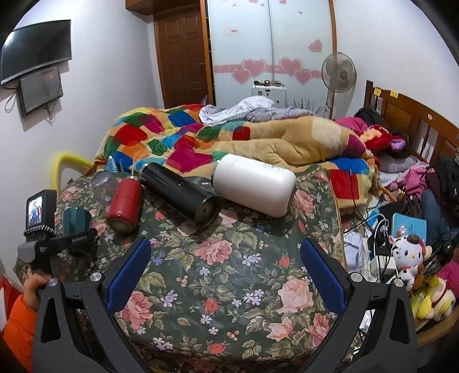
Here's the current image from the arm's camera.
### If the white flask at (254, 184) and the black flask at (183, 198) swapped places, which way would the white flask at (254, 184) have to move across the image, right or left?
Left

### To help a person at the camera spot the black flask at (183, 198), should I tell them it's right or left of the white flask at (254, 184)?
Left

